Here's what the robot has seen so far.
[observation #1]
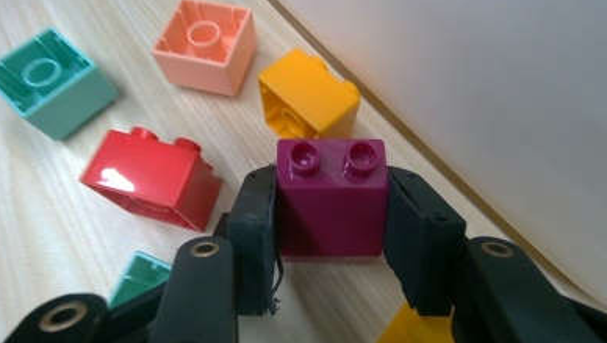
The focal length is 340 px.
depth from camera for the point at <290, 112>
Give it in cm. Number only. 11.8
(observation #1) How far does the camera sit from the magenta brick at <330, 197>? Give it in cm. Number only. 8.8
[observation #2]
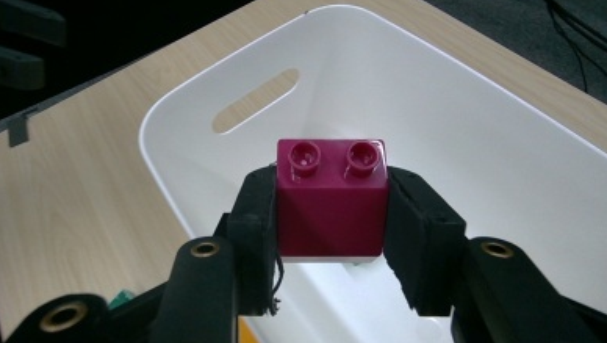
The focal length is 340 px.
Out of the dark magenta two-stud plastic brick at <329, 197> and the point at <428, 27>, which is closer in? dark magenta two-stud plastic brick at <329, 197>
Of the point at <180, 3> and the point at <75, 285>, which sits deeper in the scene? point at <180, 3>
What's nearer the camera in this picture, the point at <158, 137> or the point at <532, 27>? point at <158, 137>
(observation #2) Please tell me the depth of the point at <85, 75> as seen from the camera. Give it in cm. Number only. 56.8
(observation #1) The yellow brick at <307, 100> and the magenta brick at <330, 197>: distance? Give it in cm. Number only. 3.9
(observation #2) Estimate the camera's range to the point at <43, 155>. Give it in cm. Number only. 38.2
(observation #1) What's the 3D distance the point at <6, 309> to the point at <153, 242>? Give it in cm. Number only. 5.2
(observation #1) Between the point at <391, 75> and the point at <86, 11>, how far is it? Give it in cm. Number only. 15.9
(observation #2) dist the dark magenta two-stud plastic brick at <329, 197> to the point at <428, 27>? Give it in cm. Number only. 43.0
